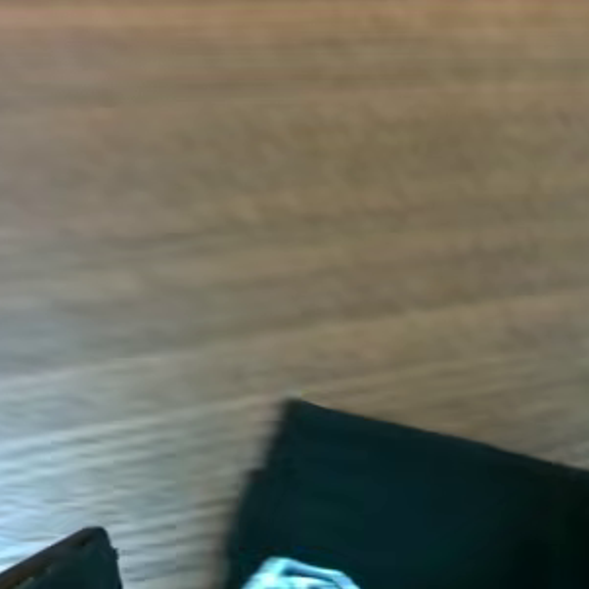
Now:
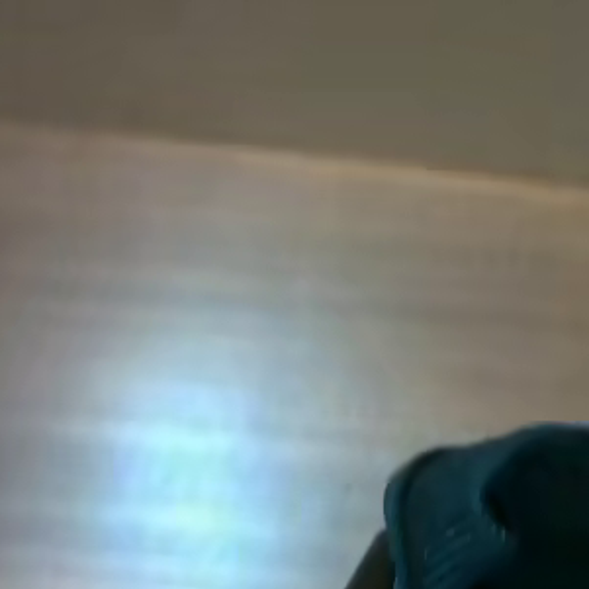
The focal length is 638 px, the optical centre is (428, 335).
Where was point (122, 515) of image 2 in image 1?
out of view
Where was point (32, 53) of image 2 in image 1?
out of view
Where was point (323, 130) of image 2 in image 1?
out of view
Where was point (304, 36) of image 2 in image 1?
out of view
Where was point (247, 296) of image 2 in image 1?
out of view
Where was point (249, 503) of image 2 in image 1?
out of view
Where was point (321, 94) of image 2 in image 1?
out of view
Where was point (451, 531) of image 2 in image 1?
on the gripper
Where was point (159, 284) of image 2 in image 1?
out of view
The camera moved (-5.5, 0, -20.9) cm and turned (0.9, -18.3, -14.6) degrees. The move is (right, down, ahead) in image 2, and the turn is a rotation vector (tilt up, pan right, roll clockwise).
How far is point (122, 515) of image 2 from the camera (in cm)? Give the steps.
Same point in image 1: out of view, so can't triangulate
Estimated depth ≈ 34.5 cm
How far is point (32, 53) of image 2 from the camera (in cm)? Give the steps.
Same point in image 1: out of view, so can't triangulate
Estimated depth ≈ 34.4 cm
